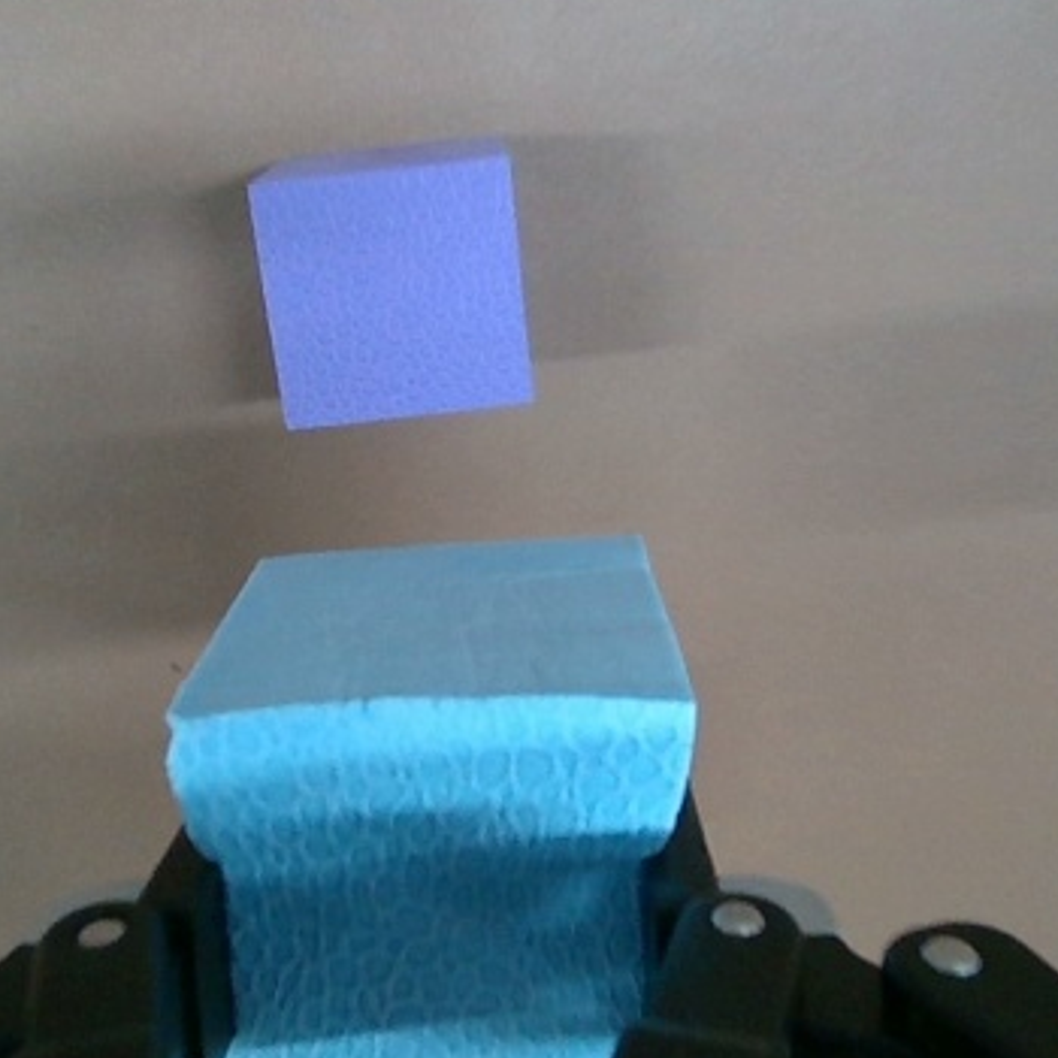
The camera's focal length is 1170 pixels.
Which lies at a shorter distance from the camera: the purple block @ column 394, row 285 or the blue block @ column 433, row 829?
The blue block is nearer.
If I drew a straight line from the purple block @ column 394, row 285 to the blue block @ column 433, row 829, how long would it be?
roughly 14.9cm
In this image, is the purple block @ column 394, row 285 narrower than 2.4cm?
Nope.
